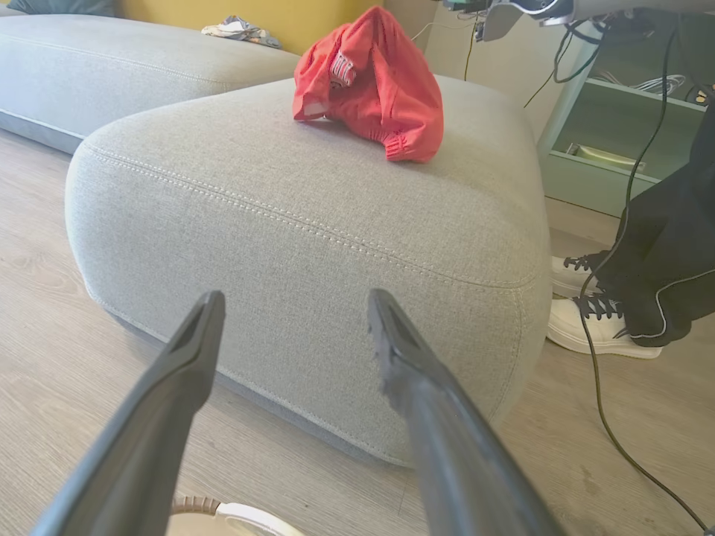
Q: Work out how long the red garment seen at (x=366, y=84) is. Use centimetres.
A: 15.9 cm
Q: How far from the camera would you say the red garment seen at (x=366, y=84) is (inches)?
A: 14.8 in
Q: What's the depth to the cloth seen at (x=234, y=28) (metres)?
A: 1.095 m
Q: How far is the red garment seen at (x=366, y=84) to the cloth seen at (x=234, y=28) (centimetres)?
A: 92.7 cm
